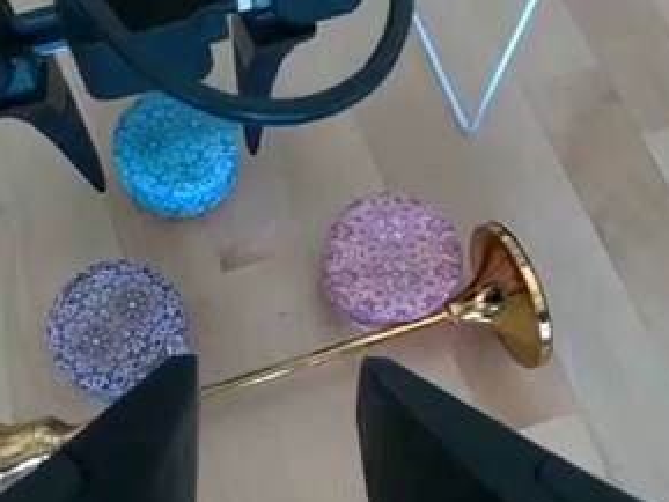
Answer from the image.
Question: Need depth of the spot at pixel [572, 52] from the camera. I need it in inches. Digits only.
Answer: 17.6

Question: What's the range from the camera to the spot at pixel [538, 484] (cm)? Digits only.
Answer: 7.2

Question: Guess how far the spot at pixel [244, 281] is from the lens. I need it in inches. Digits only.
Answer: 14.8

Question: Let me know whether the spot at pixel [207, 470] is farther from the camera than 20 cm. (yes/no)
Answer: yes

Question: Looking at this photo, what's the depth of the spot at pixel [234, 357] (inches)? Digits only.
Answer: 14.3

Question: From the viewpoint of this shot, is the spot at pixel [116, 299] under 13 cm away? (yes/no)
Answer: no

